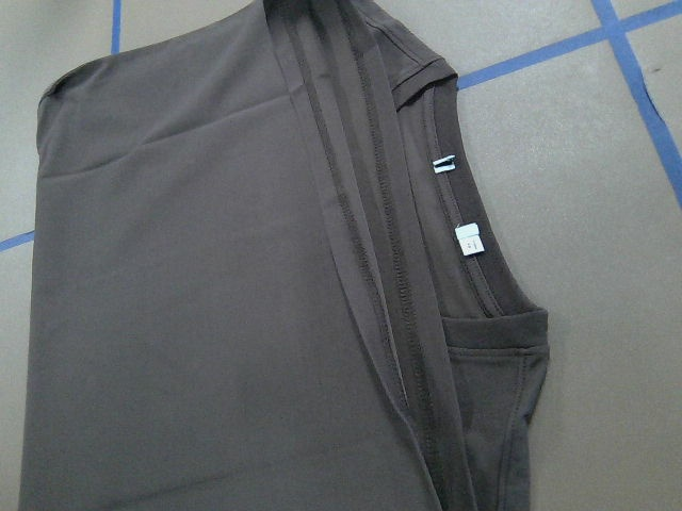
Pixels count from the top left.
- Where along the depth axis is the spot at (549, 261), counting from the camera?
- 0.281 m.
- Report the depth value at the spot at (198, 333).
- 0.348 m.
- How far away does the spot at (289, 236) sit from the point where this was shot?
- 0.346 m.
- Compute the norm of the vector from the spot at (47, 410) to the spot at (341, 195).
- 0.278 m.
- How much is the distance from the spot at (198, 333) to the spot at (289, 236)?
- 0.094 m.
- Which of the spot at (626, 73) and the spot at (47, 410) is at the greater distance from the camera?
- The spot at (47, 410).
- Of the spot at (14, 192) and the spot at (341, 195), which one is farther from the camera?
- The spot at (14, 192).
